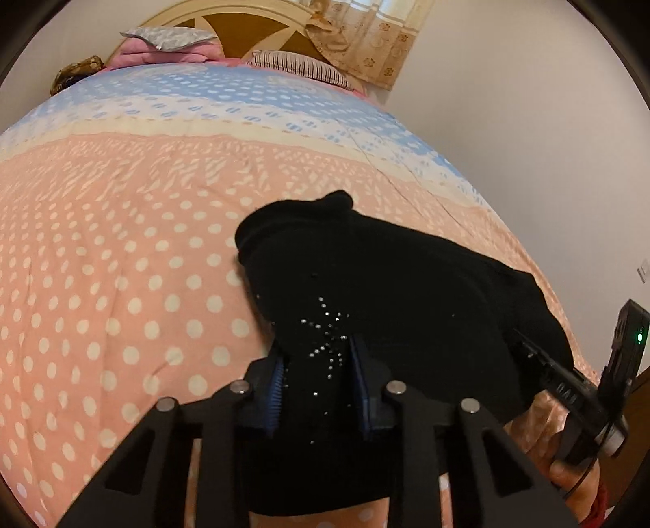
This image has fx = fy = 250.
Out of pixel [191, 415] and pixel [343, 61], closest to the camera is pixel [191, 415].
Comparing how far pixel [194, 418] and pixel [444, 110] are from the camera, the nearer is pixel [194, 418].
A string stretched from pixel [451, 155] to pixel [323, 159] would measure 161 cm.
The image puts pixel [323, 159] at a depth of 31 cm.
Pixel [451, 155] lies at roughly 144 cm from the camera.
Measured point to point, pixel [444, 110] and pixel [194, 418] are 208 cm apart.
